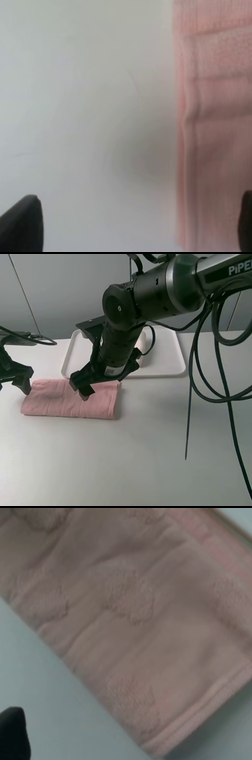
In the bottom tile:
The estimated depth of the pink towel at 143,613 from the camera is 18.8 centimeters.
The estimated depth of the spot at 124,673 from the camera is 18.9 centimeters.
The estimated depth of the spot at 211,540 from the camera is 18.6 centimeters.
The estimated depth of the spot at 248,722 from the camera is 19.5 centimeters.
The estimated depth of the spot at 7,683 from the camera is 21.5 centimeters.
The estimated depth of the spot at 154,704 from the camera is 18.5 centimeters.
